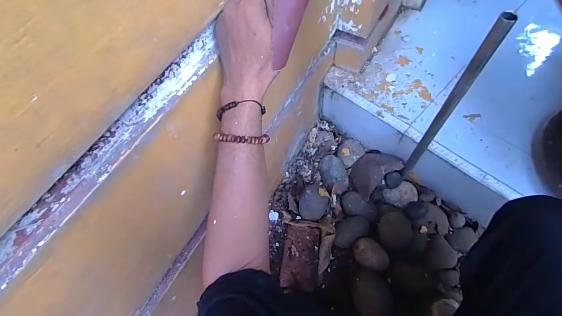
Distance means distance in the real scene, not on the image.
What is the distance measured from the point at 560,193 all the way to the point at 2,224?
2.865 feet

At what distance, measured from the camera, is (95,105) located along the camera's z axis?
264mm

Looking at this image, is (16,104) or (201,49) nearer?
(16,104)

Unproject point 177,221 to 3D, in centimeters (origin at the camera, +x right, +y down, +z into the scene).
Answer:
(-15.9, 9.8, 46.8)

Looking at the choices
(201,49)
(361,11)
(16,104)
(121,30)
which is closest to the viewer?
(16,104)

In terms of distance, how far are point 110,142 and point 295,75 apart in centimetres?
44.6

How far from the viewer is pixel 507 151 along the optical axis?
0.71 metres

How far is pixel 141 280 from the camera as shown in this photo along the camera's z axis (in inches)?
17.52

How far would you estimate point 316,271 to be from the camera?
2.583 feet

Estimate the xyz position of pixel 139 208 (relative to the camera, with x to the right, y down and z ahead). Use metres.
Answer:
(-0.180, 0.064, 0.387)

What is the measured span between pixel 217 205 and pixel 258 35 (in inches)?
7.98

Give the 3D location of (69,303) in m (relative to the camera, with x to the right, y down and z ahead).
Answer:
(-0.234, 0.161, 0.337)

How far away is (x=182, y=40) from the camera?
0.32 m

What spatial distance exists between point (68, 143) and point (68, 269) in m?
0.15

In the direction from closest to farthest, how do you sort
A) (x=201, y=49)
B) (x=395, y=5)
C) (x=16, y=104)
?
(x=16, y=104)
(x=201, y=49)
(x=395, y=5)

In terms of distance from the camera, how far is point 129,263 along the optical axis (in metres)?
0.41

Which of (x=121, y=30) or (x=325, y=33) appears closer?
(x=121, y=30)

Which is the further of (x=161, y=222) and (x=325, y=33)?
(x=325, y=33)

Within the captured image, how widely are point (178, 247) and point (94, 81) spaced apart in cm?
33.2

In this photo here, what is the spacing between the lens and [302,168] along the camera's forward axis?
3.024 ft

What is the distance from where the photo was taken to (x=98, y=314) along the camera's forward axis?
15.19 inches

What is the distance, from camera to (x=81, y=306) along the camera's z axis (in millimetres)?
354

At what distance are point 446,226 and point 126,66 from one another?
32.61 inches
